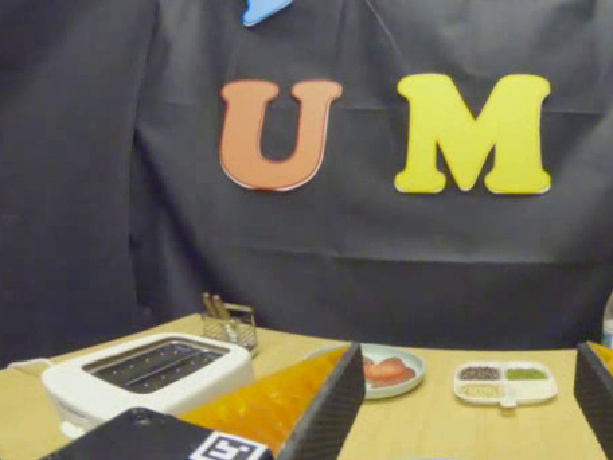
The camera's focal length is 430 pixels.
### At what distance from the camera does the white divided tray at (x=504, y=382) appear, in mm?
~595 mm

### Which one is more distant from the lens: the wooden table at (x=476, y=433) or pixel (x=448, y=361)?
Pixel (x=448, y=361)

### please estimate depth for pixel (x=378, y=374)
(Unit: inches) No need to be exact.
~26 in

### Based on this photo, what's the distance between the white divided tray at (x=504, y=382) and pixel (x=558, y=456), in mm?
~227 mm

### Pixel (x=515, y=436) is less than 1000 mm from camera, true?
Yes

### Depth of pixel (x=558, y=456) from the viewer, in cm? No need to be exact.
~37 cm

